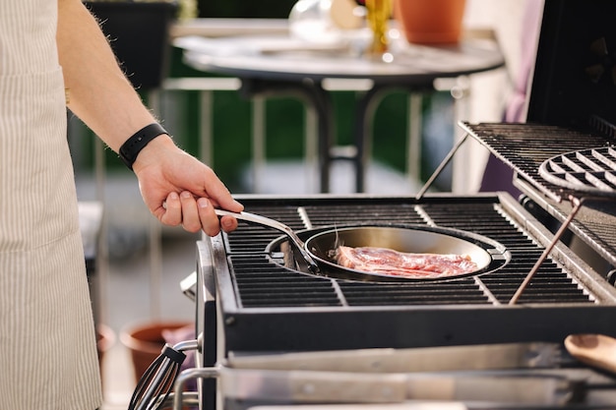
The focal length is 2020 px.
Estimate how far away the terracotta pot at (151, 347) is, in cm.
344.4
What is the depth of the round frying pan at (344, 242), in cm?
216.8
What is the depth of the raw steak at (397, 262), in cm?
210.4
